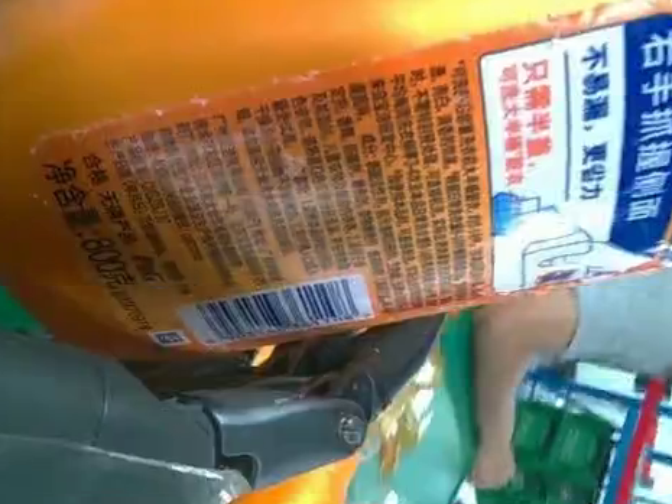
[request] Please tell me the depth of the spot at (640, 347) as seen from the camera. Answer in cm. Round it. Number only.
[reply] 79
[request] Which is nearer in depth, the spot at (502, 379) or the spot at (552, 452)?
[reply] spot at (502, 379)
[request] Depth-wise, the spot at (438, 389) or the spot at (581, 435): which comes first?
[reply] spot at (438, 389)
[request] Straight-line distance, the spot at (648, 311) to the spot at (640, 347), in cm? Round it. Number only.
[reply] 5
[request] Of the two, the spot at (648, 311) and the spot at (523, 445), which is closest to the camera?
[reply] spot at (648, 311)
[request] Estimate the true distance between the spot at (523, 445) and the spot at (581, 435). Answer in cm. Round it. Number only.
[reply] 25
